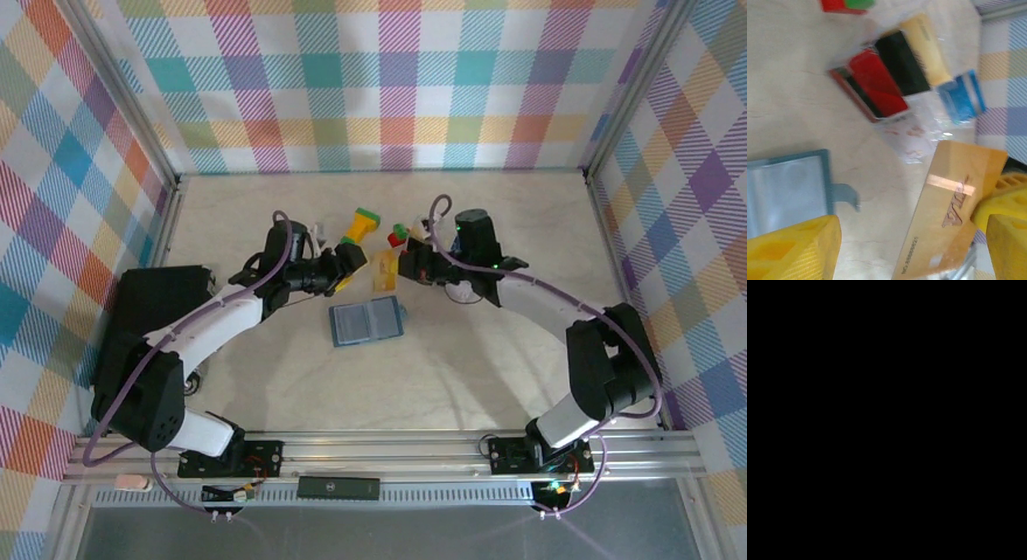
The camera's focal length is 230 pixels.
| gripper line-up move for the red card at (876,81) | 3.9 centimeters to the left, then 1.9 centimeters up. |
| jaw tip to the blue card at (962,96) distance | 26.7 centimeters. |
| end effector advance needed to reach the slate-blue card holder at (775,193) | 9.1 centimeters. |
| the slate-blue card holder at (775,193) left or right of hand | Left. |
